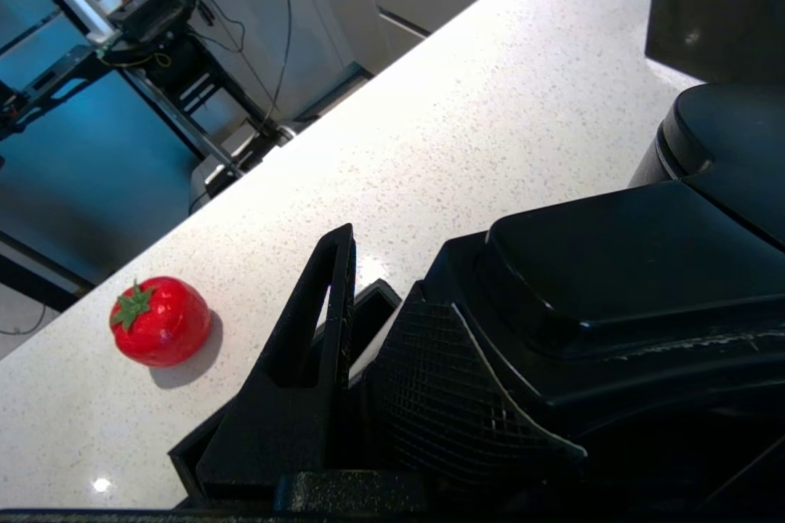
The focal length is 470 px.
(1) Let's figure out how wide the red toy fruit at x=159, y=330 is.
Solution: 7.4 centimetres
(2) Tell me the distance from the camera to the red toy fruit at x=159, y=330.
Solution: 38.2 centimetres
